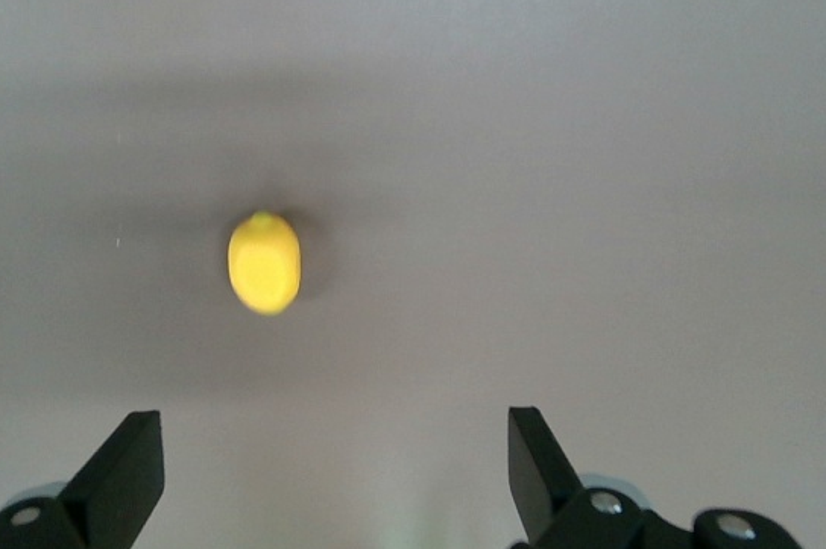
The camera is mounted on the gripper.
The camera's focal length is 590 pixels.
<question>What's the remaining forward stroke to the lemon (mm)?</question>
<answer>323 mm.</answer>
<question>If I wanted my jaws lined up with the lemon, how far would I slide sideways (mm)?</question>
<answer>77 mm to the left.</answer>
